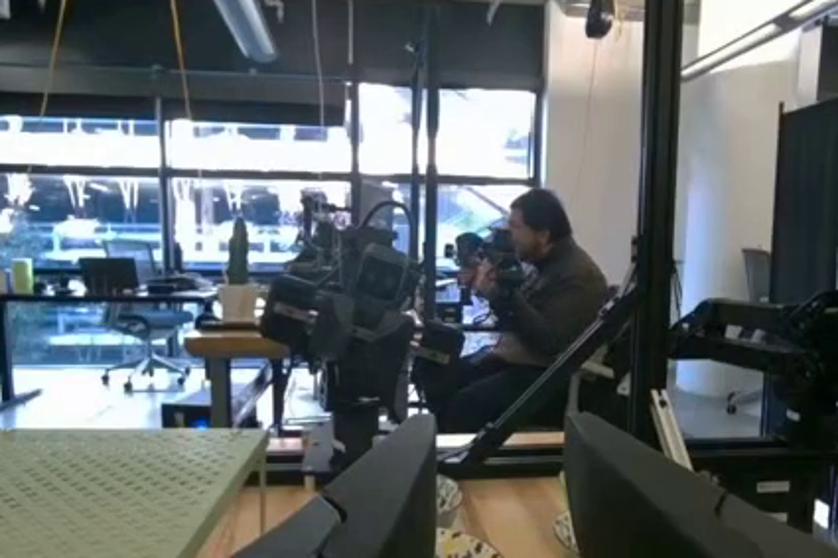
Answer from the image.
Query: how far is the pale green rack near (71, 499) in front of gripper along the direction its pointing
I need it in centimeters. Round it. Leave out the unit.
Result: 21
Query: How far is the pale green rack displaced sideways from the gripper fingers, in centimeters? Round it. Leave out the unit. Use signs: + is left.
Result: 22
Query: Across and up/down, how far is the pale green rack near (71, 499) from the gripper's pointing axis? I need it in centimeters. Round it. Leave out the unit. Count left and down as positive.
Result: (22, 15)
